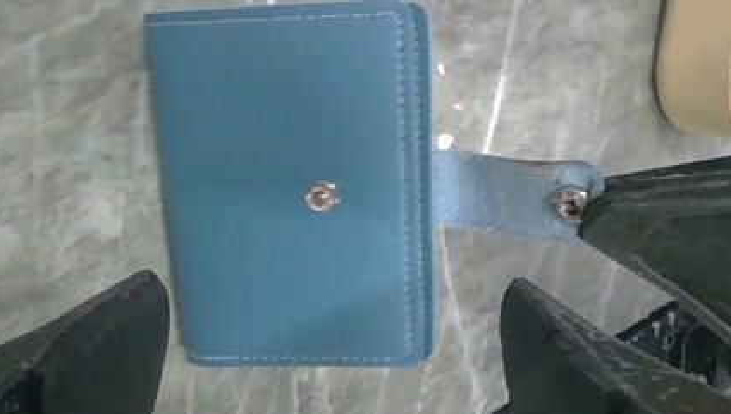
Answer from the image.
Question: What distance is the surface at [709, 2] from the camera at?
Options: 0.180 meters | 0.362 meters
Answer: 0.362 meters

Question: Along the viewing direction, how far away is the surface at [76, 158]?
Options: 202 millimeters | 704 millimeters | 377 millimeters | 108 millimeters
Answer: 202 millimeters

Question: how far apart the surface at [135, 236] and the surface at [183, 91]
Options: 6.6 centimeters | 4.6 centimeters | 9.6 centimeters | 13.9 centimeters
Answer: 4.6 centimeters

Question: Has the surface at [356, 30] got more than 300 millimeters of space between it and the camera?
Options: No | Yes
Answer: No

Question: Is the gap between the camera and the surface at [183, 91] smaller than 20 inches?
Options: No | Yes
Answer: Yes

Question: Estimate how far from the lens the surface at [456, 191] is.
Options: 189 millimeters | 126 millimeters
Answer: 189 millimeters

